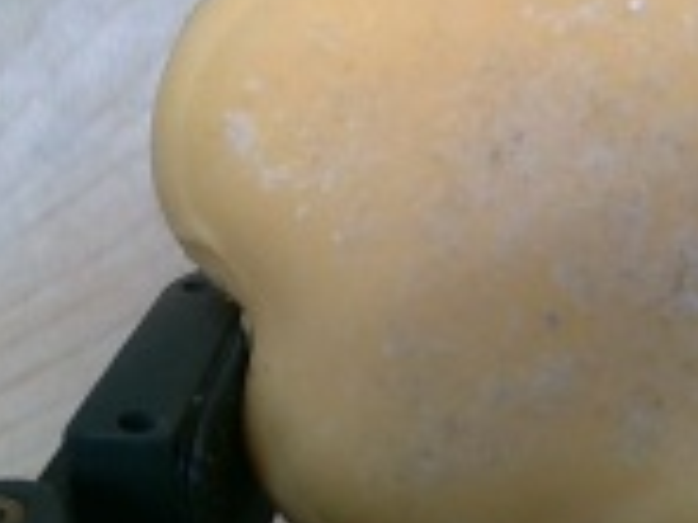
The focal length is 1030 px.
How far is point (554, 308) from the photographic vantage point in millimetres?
74

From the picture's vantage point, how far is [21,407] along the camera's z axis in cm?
15.6

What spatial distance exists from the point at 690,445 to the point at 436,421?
0.020 metres

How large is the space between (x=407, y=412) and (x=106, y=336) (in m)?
0.087

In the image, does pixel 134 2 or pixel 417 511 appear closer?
pixel 417 511

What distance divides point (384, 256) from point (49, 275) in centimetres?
9.1

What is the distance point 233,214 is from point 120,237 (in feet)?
0.253

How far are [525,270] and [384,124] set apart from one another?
15 mm

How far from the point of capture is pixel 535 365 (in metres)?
0.075

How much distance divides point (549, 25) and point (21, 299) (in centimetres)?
10.5

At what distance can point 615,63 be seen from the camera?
72 millimetres

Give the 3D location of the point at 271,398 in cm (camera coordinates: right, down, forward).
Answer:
(-0.6, 1.1, 8.0)

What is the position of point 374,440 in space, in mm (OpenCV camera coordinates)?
(2, 14, 76)

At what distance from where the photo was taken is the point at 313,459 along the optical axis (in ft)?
0.257

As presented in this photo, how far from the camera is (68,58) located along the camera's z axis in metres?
0.150

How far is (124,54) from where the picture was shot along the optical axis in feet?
0.487

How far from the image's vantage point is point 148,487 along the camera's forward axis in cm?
7.3

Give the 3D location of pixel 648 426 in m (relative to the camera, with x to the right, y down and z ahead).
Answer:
(0.023, 0.013, 0.075)

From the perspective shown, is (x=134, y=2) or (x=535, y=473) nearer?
(x=535, y=473)

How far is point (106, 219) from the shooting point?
151mm
